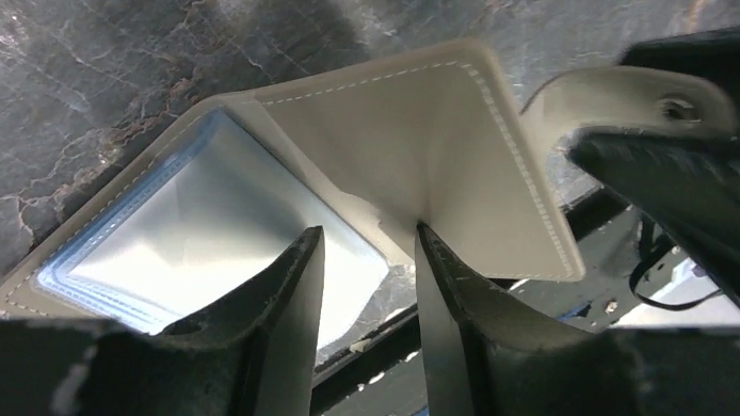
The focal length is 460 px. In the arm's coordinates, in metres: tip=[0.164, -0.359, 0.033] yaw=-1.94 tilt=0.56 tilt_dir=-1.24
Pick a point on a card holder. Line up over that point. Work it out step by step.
Card holder: at (428, 152)
Going straight down, the gripper lands at: (352, 217)
Error right in the image ~ 0.009 m
Error up in the image ~ 0.037 m
Image right, in the arm's axes = (cos(yaw), sin(yaw)) = (cos(-1.94), sin(-1.94)) = (-0.361, -0.933)
Image up, in the arm's axes = (-sin(yaw), cos(yaw)) = (0.933, -0.361)
Move = error right * image right + error up * image up = 0.009 * (-0.361, -0.933) + 0.037 * (0.933, -0.361) = (0.031, -0.022) m
New position = tip + move = (0.164, -0.359) + (0.031, -0.022) = (0.195, -0.381) m
Length of the move = sqrt(0.031**2 + (-0.022)**2) = 0.038 m
Lined up already (within 0.02 m)? 0.038 >= 0.02, so no
